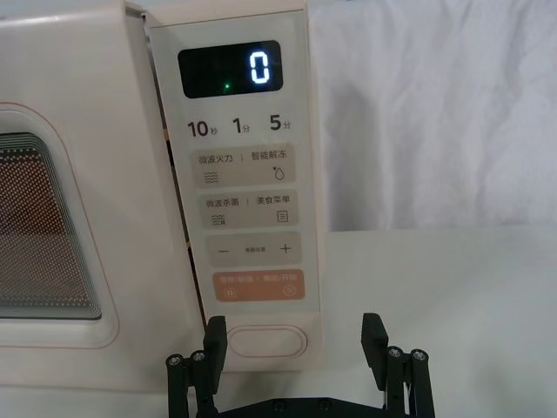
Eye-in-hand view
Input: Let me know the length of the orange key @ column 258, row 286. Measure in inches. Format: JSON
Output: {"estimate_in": 2.3}
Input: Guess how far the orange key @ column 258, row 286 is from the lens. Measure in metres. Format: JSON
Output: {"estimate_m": 0.222}
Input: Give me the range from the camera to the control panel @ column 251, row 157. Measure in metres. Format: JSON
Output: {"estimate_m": 0.191}
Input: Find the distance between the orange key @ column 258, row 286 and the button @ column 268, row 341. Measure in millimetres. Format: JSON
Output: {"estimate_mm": 46}
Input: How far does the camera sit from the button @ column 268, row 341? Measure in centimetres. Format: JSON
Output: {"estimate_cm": 23.9}
